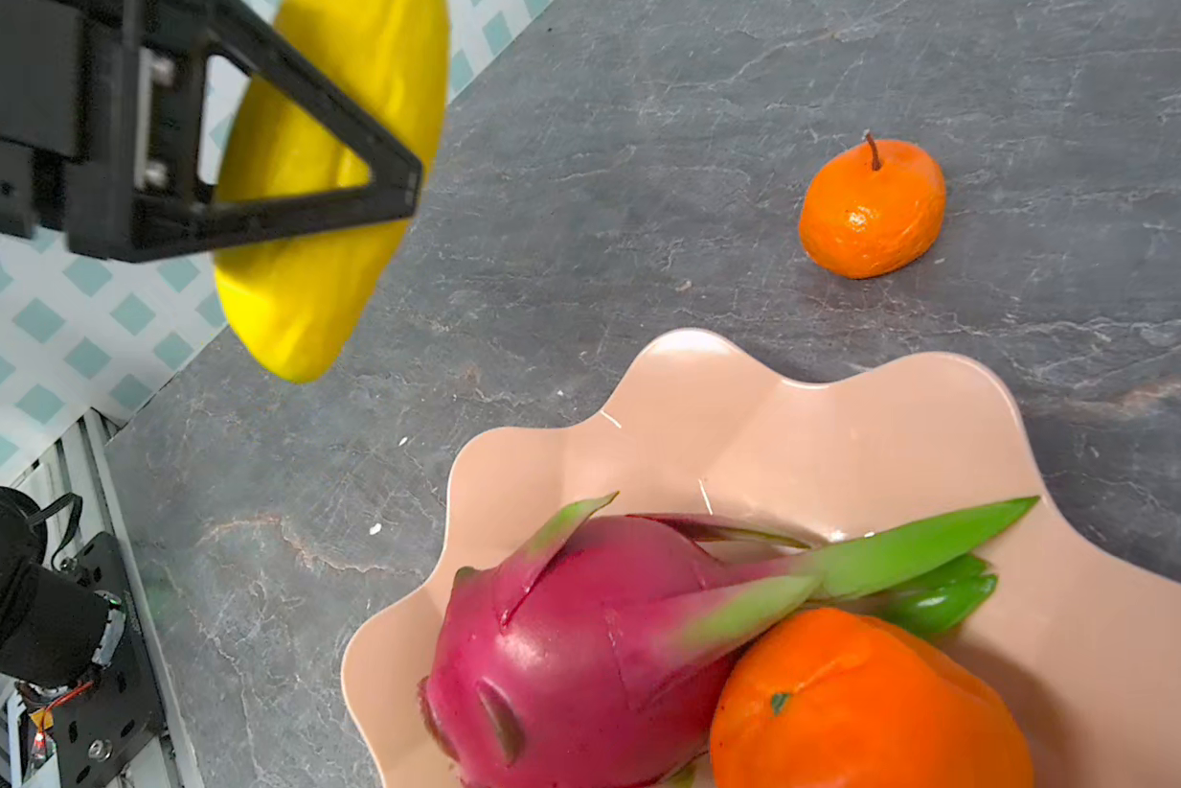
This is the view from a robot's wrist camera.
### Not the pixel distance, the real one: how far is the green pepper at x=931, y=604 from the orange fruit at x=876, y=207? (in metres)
0.178

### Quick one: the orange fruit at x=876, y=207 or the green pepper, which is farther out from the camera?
orange fruit

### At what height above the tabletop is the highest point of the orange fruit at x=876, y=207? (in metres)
0.043

